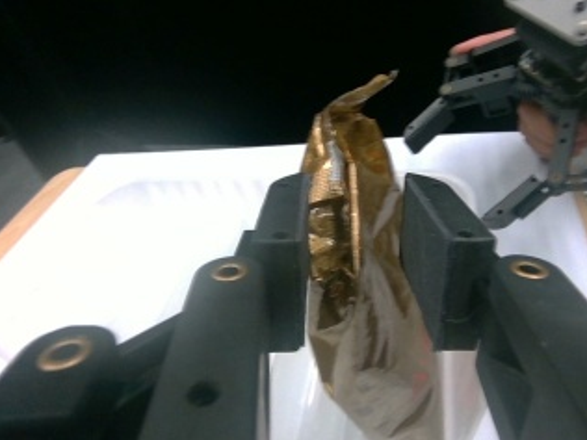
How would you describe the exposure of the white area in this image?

Very bright and somewhat overexposed.

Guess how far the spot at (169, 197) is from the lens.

Approximately 17 inches.

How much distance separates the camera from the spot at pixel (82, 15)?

Approximately 45 inches.

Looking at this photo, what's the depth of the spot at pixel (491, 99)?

Approximately 11 inches.

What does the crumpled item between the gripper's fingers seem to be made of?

It seems to be made of a thin, shiny, foil-like wrapping material.

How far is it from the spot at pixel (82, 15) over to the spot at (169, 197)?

Approximately 39 inches.

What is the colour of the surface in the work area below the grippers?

The surface in the work area is white.

